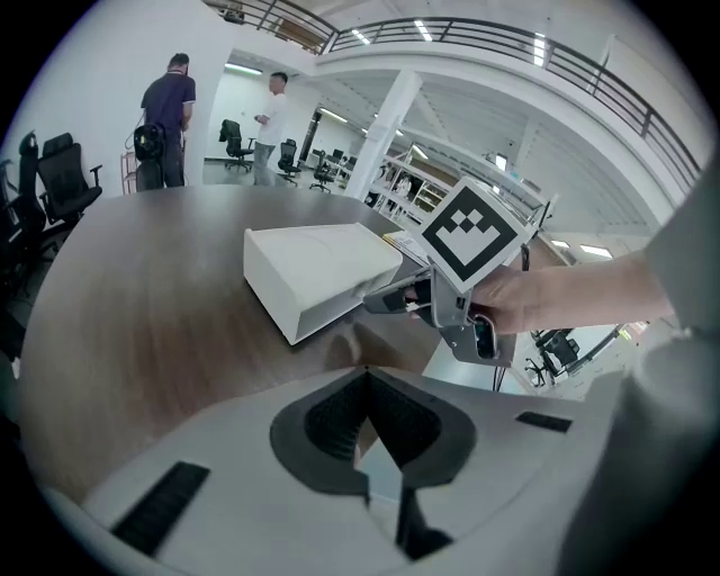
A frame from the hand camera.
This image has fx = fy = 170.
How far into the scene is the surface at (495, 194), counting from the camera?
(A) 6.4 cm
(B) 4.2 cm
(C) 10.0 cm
(C)
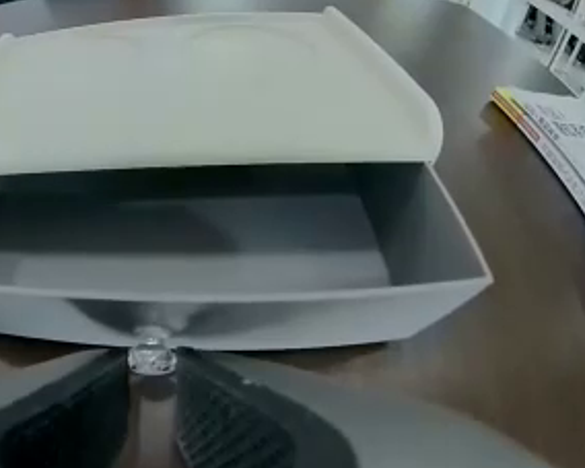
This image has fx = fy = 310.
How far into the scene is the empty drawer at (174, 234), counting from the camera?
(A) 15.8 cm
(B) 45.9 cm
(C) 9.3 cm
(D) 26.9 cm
(A)
